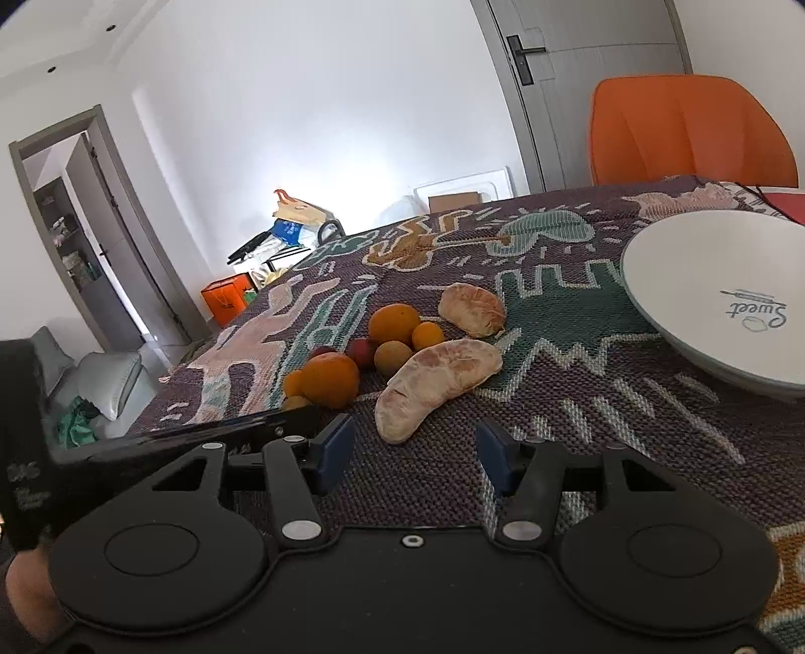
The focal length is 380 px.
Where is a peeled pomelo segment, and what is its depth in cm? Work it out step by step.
Location: (437, 379)
Edge pixels: (376, 422), (484, 342)
Apparent span = sqrt((484 - 376)**2 + (422 - 342)**2) = 134 px
True span ~ 8.5 cm
Distance from the camera = focal length * true span / apparent span = 380 * 8.5 / 134 = 24.1 cm
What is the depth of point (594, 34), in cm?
103.8
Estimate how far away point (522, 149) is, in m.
1.463
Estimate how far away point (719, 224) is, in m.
0.221
